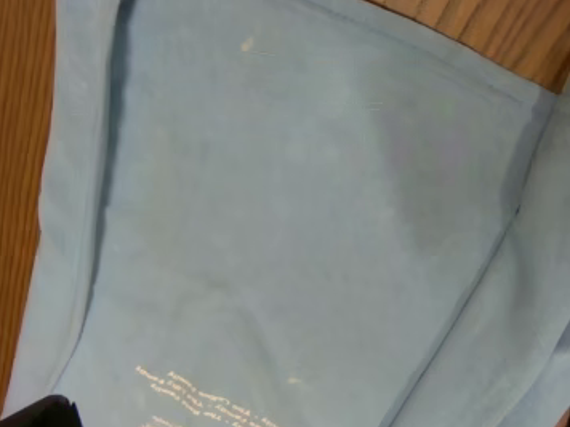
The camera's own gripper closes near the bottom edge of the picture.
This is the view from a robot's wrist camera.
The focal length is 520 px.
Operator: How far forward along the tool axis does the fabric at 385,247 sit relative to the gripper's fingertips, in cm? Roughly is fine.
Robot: 16 centimetres
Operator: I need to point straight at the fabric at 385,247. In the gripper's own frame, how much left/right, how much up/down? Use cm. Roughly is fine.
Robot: right: 3 centimetres, down: 4 centimetres
